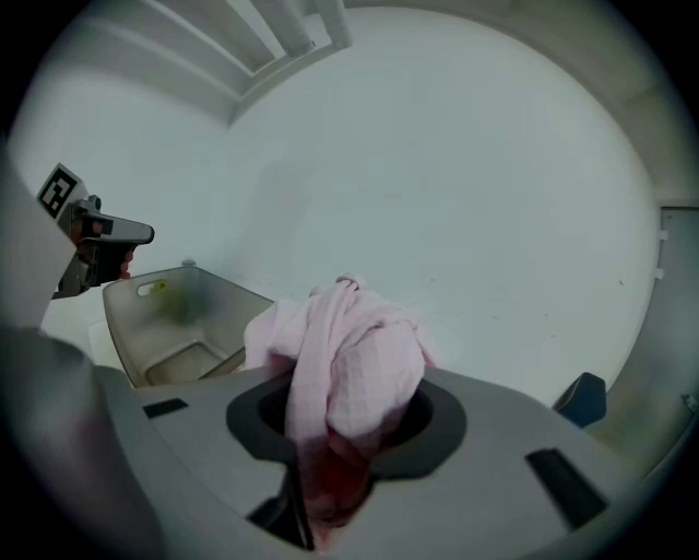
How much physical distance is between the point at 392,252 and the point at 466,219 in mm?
265

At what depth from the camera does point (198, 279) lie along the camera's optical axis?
13.97 inches

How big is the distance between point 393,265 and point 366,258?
3.56 inches

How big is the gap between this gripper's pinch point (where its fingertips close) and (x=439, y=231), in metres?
0.500

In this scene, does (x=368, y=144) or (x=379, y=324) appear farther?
(x=368, y=144)

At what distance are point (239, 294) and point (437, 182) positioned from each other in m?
0.629

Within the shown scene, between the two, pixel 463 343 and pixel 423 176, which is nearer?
pixel 423 176

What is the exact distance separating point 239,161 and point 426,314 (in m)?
0.972

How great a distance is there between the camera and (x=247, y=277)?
2.109 ft

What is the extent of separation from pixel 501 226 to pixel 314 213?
637mm

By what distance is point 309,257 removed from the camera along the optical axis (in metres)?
0.569

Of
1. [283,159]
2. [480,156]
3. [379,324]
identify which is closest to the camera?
[379,324]

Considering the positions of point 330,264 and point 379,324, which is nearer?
point 379,324

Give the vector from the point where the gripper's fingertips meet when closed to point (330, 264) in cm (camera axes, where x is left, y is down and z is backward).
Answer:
(6.1, -9.5, -45.2)

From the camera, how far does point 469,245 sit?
45.7cm

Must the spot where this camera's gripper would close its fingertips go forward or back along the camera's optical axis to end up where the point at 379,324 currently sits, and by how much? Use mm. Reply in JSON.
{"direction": "back", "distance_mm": 26}

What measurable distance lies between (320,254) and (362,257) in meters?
0.143

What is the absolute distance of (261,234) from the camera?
0.591 meters

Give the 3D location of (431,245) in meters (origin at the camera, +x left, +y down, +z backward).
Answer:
(-0.256, -0.097, -0.482)

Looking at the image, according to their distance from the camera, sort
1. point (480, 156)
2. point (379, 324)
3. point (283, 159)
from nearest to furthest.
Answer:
1. point (379, 324)
2. point (480, 156)
3. point (283, 159)

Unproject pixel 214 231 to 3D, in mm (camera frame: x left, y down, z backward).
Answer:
(645, -215, -641)

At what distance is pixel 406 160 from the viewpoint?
0.444 meters

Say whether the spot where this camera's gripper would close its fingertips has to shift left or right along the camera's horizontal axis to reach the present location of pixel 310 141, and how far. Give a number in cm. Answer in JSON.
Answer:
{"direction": "left", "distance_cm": 13.5}

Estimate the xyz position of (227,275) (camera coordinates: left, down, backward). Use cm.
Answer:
(57.1, -0.7, -66.7)

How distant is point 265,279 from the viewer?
24.58 inches

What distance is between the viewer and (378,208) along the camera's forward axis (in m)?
0.493

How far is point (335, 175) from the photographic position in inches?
19.53
